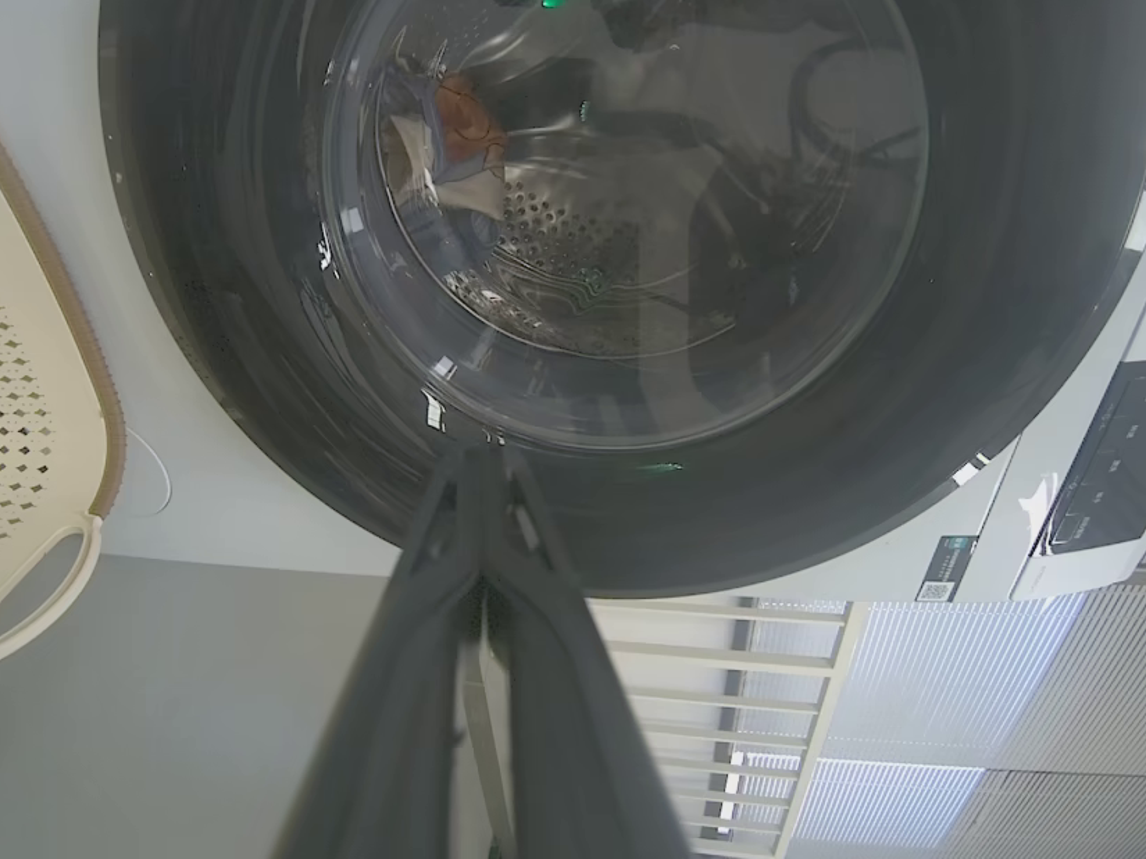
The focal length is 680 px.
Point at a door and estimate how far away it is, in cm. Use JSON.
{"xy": [195, 316], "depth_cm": 34.7}
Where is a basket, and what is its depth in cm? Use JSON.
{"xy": [15, 302], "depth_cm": 39.8}
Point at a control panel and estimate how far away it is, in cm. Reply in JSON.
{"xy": [1141, 441], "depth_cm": 35.9}
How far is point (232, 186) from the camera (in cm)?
32.4
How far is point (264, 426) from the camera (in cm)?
37.4
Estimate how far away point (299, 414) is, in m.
0.374
